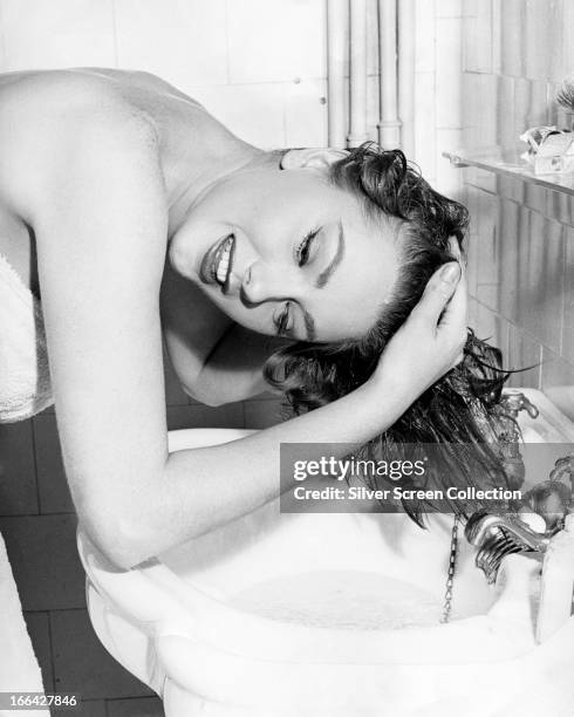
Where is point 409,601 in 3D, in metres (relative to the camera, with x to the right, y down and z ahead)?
(0.16, 0.32, 1.22)

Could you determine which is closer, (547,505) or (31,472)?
(547,505)

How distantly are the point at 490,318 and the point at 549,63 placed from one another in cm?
54

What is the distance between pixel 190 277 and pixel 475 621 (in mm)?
495

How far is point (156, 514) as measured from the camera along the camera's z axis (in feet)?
2.97

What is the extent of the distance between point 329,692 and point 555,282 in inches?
33.5

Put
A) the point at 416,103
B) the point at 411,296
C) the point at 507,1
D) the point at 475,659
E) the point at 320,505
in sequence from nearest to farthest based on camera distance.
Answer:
the point at 475,659
the point at 411,296
the point at 320,505
the point at 507,1
the point at 416,103

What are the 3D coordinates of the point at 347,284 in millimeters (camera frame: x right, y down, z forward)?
(66, -81, 1015)

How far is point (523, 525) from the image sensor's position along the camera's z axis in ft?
2.98

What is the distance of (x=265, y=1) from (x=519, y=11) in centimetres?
56

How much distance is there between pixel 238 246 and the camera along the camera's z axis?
3.37ft

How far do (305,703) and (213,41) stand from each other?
1.50 m

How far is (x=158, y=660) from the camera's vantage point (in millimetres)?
900

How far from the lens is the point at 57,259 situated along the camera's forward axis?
89 cm

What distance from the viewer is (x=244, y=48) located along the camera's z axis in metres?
1.96

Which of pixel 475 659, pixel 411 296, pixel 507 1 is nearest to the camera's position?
pixel 475 659

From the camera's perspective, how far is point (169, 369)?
6.89 feet

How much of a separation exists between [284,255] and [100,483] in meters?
0.31

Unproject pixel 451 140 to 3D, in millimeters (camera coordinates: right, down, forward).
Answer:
(358, -476, 2031)

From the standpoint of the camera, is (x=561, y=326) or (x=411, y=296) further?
(x=561, y=326)

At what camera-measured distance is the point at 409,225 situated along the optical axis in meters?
1.08

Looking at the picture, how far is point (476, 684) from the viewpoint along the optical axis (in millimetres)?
807

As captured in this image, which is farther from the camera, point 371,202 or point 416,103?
point 416,103
